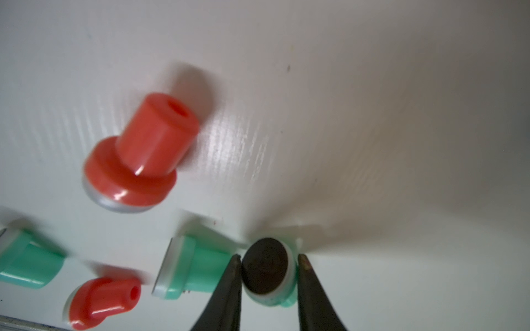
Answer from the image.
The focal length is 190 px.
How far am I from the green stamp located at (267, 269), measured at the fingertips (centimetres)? 0.7
